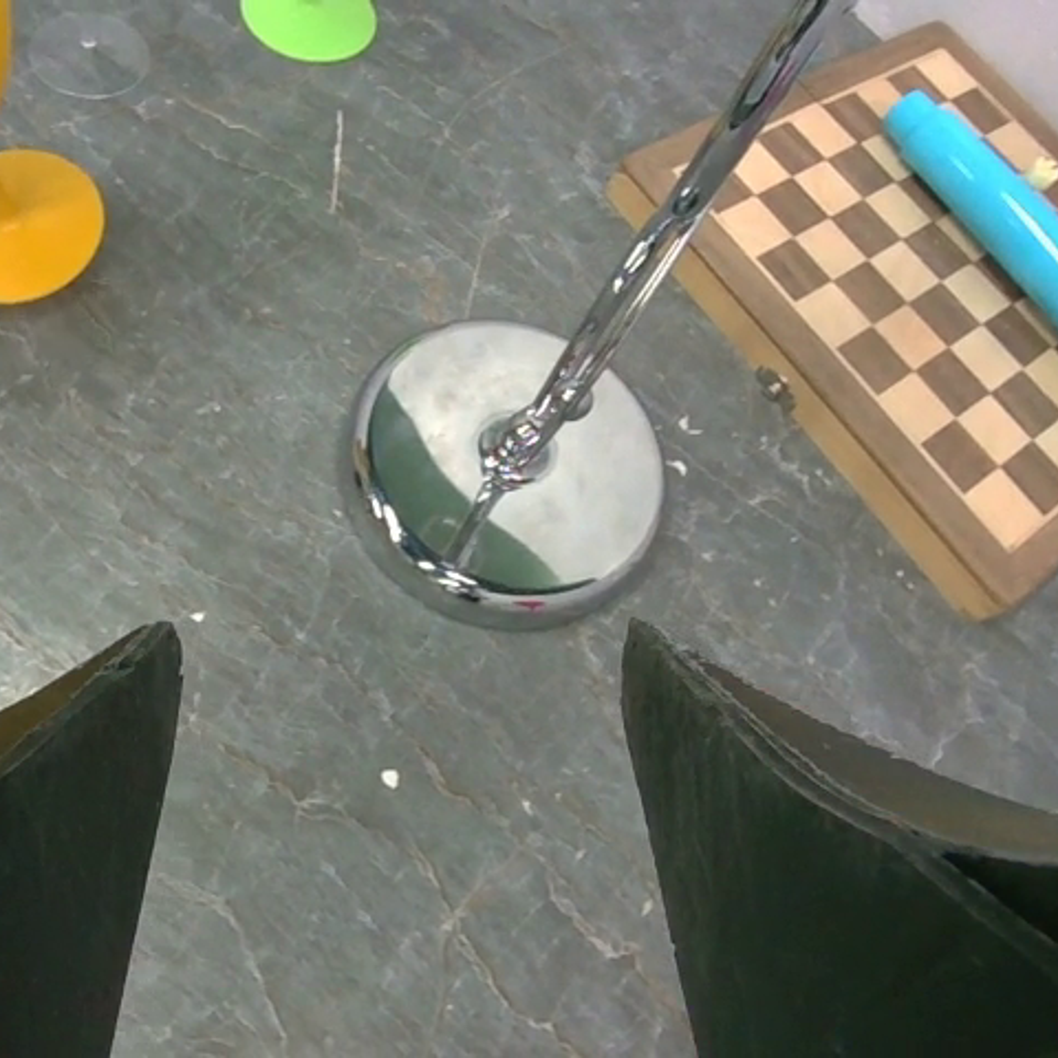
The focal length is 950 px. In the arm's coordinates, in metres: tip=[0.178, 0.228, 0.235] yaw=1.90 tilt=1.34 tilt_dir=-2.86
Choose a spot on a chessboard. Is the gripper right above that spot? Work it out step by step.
Chessboard: pixel (836, 274)
Going straight down, the gripper lands at: (286, 839)
Error right in the image: about 0.264 m
Error up in the image: about 0.282 m
Image right, in the arm's axes = (cos(yaw), sin(yaw)) = (cos(1.90), sin(1.90)) = (-0.323, 0.946)
Image up, in the arm's axes = (-sin(yaw), cos(yaw)) = (-0.946, -0.323)
Move = error right * image right + error up * image up = 0.264 * (-0.323, 0.946) + 0.282 * (-0.946, -0.323) = (-0.352, 0.159) m
Target = tip + move = (0.178, 0.228) + (-0.352, 0.159) = (-0.174, 0.387) m
Distance to move = sqrt((-0.352)^2 + 0.159^2) = 0.386 m
Lined up (within 0.02 m)? 0.386 >= 0.02, so no
